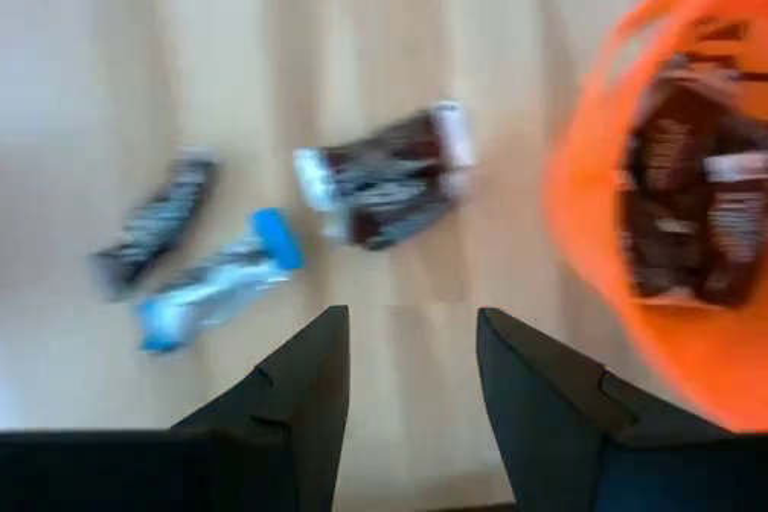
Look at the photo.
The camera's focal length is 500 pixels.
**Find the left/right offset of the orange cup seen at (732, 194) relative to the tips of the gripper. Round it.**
13 cm to the right

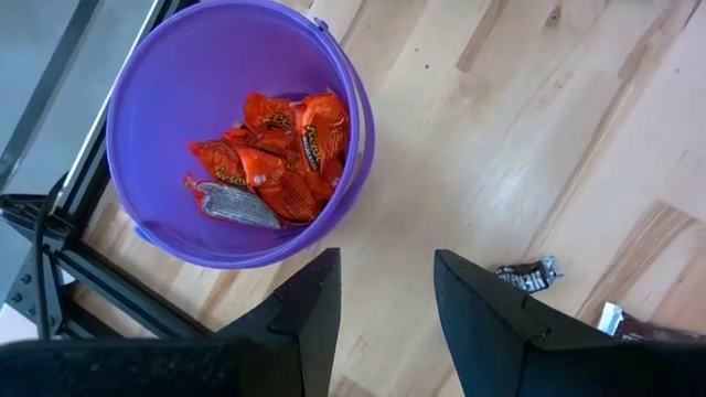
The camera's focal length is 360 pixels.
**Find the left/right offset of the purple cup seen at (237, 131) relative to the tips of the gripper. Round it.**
11 cm to the left

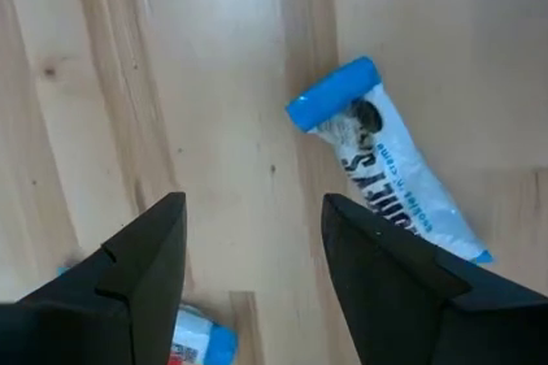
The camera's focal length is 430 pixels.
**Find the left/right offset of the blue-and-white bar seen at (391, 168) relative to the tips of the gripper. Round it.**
5 cm to the right

